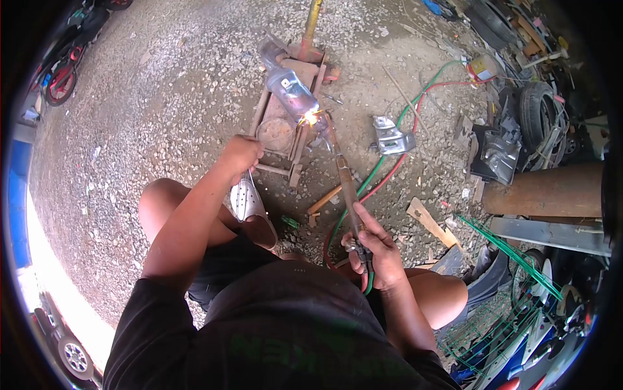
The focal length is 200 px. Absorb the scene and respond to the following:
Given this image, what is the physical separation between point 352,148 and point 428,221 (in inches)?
19.86

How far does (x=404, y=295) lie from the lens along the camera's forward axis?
33.0 cm

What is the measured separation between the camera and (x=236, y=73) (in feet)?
2.545

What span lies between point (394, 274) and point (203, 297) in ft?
1.348

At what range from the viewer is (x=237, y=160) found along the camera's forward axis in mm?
348

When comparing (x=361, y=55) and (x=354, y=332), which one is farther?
(x=361, y=55)

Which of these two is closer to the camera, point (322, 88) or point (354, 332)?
point (354, 332)

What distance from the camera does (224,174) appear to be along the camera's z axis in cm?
33.0

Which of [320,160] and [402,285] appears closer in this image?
[402,285]

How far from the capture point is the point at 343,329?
247mm

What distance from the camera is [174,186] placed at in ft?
1.136

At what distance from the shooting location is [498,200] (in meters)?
0.738

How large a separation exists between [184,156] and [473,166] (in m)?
1.420

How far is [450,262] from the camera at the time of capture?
832 millimetres

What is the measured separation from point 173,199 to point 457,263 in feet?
4.022

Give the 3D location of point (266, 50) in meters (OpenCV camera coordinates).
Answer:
(-0.144, -0.445, 0.473)

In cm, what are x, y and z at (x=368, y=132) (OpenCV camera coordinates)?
(24.3, -29.0, 82.8)

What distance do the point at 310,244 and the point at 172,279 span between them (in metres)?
0.606

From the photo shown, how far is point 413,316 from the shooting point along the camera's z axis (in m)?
0.319

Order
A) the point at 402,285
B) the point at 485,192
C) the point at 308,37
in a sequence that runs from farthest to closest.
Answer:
the point at 485,192
the point at 308,37
the point at 402,285

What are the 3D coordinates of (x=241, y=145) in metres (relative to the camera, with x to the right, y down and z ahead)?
(-0.138, -0.099, 0.357)

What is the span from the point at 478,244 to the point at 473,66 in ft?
4.019

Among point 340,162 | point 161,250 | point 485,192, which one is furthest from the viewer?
point 485,192
